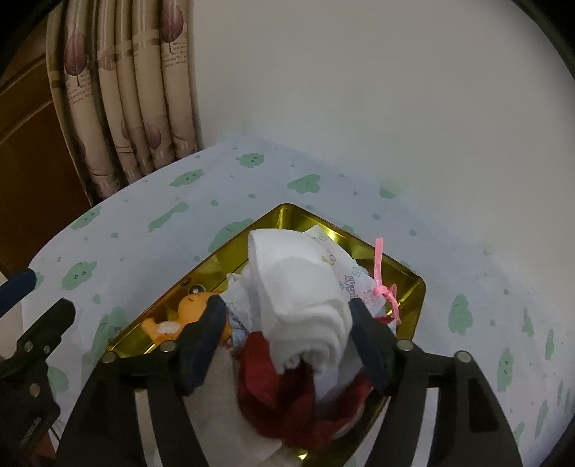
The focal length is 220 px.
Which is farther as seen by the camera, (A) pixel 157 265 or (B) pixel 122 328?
(A) pixel 157 265

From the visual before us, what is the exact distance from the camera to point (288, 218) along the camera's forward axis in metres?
0.249

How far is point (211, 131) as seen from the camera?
0.596 meters

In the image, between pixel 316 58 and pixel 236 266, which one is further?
pixel 316 58

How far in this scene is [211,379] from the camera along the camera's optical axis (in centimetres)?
9.5

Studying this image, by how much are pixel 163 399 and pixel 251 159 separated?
41.3 centimetres

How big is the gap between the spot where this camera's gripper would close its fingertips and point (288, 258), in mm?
35

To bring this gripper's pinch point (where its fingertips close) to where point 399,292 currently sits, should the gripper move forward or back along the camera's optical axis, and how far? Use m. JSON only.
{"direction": "forward", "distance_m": 0.079}

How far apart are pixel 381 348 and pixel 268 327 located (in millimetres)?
45

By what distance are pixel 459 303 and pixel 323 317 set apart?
25.8 cm

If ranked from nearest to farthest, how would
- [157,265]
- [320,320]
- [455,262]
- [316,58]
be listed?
[320,320], [157,265], [455,262], [316,58]

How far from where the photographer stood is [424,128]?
252mm

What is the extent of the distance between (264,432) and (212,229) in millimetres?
236

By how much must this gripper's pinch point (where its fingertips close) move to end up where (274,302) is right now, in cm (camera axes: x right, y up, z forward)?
(-0.5, 1.3, -4.3)

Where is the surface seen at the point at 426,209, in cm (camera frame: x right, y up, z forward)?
(24.0, 5.8, 32.0)

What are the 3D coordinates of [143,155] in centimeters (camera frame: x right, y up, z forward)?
(-45.0, 28.2, 55.9)

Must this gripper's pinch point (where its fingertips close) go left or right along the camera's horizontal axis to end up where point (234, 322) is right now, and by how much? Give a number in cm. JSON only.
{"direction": "left", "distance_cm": 3.6}

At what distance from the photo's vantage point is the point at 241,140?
465 millimetres

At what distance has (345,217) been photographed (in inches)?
12.08

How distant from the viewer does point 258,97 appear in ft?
1.365

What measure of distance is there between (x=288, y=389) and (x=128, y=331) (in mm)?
125

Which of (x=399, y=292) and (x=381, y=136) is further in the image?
(x=381, y=136)

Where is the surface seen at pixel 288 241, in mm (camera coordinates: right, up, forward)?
(1, 1, 122)

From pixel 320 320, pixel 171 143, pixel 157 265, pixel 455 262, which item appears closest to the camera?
pixel 320 320

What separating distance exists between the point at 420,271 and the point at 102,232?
451mm

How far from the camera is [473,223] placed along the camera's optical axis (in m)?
0.268

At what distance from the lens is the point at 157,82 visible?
0.436m
